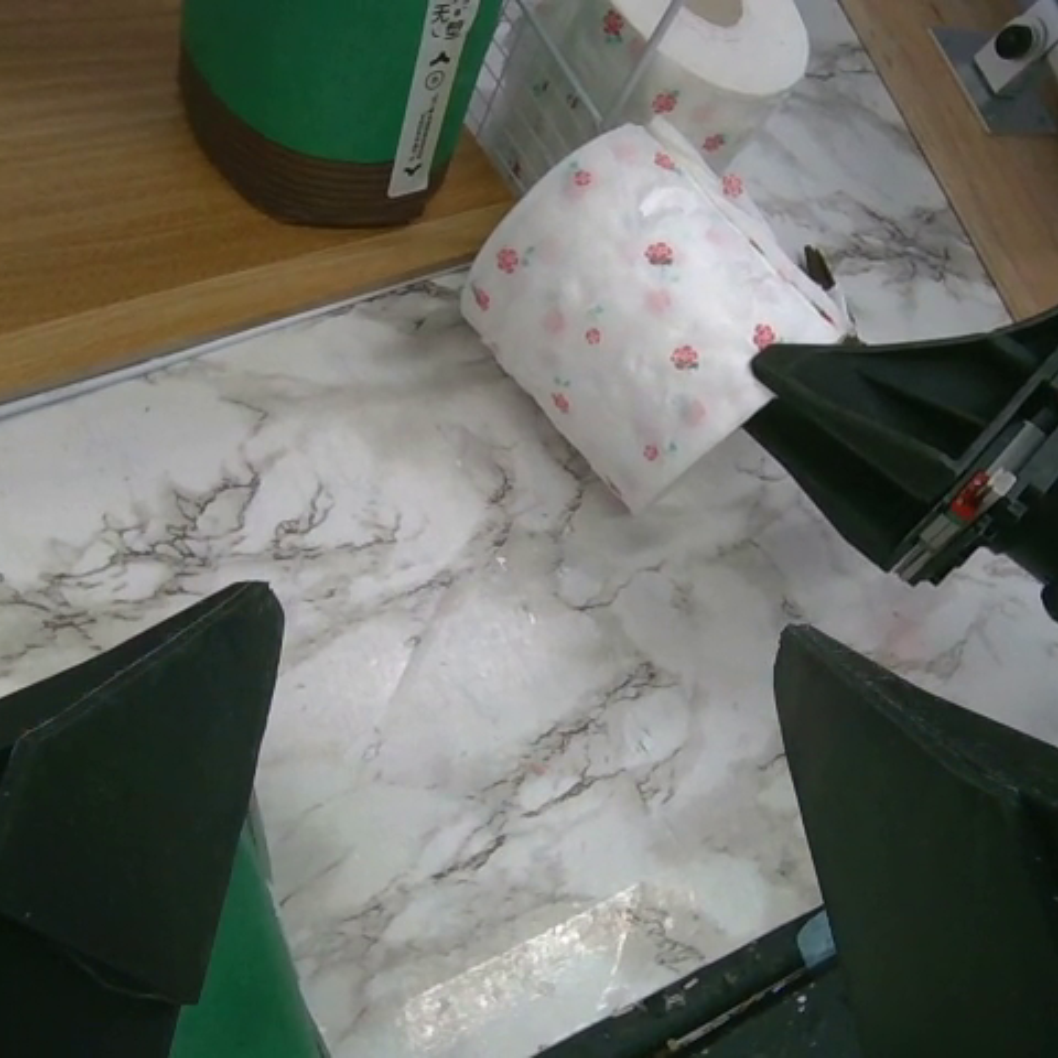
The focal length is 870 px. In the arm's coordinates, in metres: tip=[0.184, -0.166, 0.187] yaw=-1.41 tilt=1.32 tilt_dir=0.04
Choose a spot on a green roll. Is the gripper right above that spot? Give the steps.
Green roll: at (329, 104)
Where the gripper would land: (321, 787)
Gap right in the picture ≈ -0.036 m
Gap up in the picture ≈ 0.223 m
Picture right, in the arm's axes = (cos(yaw), sin(yaw)) = (cos(-1.41), sin(-1.41)) = (0.160, -0.987)
Picture up, in the arm's axes = (-sin(yaw), cos(yaw)) = (0.987, 0.160)
Move = gap right × picture right + gap up × picture up = -0.036 × (0.160, -0.987) + 0.223 × (0.987, 0.160) = (0.214, 0.071) m
New position = tip + move = (0.184, -0.166) + (0.214, 0.071) = (0.398, -0.095) m
Length of the move = √(0.214² + 0.071²) = 0.225 m
Lined up (within 0.02 m)? 0.225 ≥ 0.02, so no
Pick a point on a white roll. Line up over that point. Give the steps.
White roll: at (631, 287)
Where the gripper would land: (321, 787)
Gap right in the picture ≈ 0.073 m
Gap up in the picture ≈ 0.164 m
Picture right, in the arm's axes = (cos(yaw), sin(yaw)) = (cos(-1.41), sin(-1.41)) = (0.160, -0.987)
Picture up, in the arm's axes = (-sin(yaw), cos(yaw)) = (0.987, 0.160)
Move = gap right × picture right + gap up × picture up = 0.073 × (0.160, -0.987) + 0.164 × (0.987, 0.160) = (0.174, -0.046) m
New position = tip + move = (0.184, -0.166) + (0.174, -0.046) = (0.358, -0.212) m
Length of the move = √(0.174² + (-0.046)²) = 0.180 m
Already lined up (within 0.02 m)? 0.180 ≥ 0.02, so no
